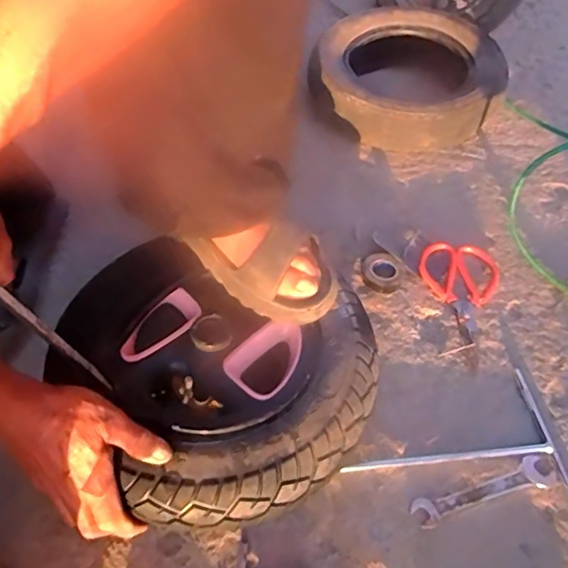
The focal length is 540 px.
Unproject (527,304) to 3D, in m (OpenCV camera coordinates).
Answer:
(0.321, 0.026, 0.719)

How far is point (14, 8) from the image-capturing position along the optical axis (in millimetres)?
291

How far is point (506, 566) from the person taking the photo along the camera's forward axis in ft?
1.708

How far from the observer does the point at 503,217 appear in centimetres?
83.2

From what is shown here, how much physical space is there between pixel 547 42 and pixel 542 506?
41.65 inches

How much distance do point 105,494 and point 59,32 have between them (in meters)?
0.348

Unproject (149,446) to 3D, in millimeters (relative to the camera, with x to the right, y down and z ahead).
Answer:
(-115, 139, 462)

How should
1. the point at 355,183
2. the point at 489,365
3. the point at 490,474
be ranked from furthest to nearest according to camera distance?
the point at 355,183 > the point at 489,365 > the point at 490,474

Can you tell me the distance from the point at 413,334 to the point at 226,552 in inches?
13.20

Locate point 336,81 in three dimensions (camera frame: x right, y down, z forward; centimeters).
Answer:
(8.8, -33.7, 89.7)

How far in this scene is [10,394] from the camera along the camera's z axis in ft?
1.245

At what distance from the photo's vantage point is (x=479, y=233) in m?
0.809

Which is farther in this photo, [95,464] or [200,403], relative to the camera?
[200,403]

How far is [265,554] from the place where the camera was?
517mm

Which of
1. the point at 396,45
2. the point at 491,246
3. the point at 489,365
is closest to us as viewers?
the point at 489,365

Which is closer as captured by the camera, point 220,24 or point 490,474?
point 220,24

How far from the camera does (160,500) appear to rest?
46.3 cm

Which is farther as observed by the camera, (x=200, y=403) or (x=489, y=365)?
(x=489, y=365)

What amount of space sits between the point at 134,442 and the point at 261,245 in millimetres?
234

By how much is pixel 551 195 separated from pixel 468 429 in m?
0.457

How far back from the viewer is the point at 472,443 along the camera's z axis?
0.588 m

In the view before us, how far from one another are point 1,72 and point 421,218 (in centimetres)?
64.1

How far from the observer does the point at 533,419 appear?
61.4 centimetres
